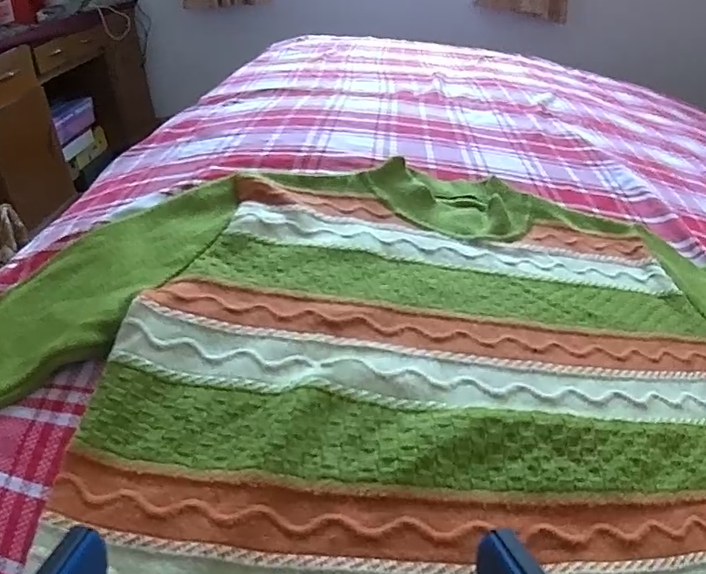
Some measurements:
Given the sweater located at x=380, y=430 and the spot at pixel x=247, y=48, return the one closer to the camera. the sweater located at x=380, y=430
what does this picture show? a green, orange and white striped sweater is laid out on a bed with a pink and white plaid cover, with a wooden desk off to the left.
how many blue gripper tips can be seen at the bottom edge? two
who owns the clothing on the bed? can't tell from the photo
